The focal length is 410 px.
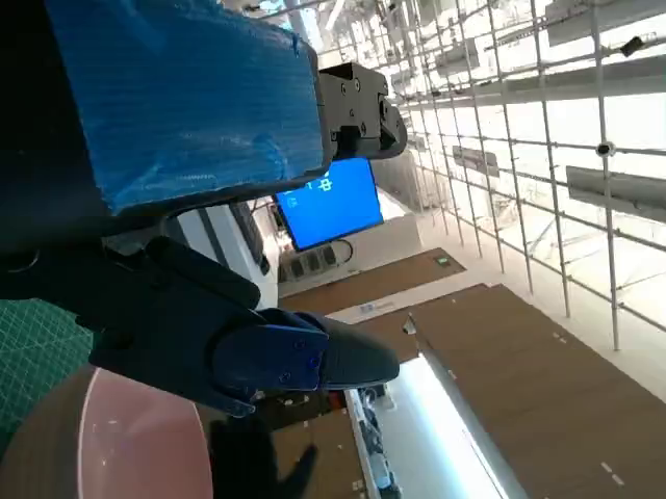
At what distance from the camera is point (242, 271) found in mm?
1215

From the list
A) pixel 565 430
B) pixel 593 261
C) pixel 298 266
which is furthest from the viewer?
pixel 298 266

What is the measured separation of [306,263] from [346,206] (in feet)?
11.366

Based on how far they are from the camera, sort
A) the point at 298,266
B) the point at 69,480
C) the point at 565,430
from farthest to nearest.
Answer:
the point at 298,266 → the point at 565,430 → the point at 69,480

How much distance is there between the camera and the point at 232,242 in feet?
3.880

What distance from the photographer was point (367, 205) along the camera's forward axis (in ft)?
4.657

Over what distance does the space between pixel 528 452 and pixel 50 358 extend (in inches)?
86.86

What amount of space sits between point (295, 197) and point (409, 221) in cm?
358.0

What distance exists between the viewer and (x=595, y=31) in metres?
2.244

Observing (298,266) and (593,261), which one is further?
(298,266)

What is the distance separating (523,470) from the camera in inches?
75.07

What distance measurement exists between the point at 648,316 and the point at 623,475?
126.4 centimetres

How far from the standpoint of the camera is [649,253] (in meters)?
2.498

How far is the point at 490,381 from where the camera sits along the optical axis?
2.503 meters

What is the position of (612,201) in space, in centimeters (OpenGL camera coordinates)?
(182.0, 33.1, -262.0)

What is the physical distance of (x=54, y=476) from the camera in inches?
9.39

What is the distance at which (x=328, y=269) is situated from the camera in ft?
15.818

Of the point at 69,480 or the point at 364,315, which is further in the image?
the point at 364,315

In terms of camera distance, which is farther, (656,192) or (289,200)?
(656,192)

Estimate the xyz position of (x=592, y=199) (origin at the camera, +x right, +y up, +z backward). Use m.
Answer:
(1.790, 0.365, -2.776)

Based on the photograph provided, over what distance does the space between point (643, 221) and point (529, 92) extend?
1240 mm

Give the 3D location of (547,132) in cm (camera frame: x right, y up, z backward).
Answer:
(159.1, 88.1, -298.0)

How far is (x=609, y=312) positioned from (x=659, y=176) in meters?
1.052
